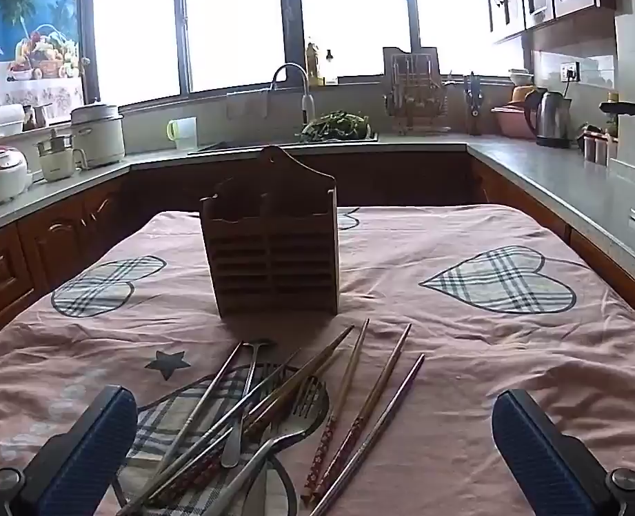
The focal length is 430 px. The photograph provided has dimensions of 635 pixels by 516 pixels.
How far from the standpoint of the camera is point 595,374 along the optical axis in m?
0.305

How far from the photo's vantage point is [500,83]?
192.5cm

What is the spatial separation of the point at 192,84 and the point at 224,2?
54.0 centimetres

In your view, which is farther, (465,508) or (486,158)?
(486,158)

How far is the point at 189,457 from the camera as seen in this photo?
28.1 centimetres

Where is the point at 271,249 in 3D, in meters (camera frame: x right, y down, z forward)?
(-0.049, -0.009, 0.461)

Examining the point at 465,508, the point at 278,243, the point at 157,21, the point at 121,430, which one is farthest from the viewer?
the point at 157,21

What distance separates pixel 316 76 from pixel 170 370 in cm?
194.6

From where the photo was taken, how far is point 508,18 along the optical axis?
4.984 ft

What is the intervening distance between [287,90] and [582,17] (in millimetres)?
1453

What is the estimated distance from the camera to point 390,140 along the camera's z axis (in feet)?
5.454

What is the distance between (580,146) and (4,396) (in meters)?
1.759

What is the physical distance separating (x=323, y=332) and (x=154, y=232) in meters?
0.530

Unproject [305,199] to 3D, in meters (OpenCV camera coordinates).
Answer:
(-0.014, -0.069, 0.496)

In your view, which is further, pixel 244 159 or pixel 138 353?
pixel 244 159

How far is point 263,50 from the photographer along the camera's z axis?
2.208m

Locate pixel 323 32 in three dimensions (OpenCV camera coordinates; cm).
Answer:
(3.7, -125.3, 212.3)

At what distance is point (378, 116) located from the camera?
6.623 feet

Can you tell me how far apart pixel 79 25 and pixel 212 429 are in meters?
2.862

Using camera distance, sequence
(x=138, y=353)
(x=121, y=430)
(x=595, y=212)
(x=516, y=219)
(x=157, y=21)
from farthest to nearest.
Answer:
(x=157, y=21)
(x=516, y=219)
(x=595, y=212)
(x=138, y=353)
(x=121, y=430)

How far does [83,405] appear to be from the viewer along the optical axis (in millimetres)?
333

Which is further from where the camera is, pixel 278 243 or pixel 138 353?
pixel 278 243

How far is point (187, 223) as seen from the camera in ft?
2.867
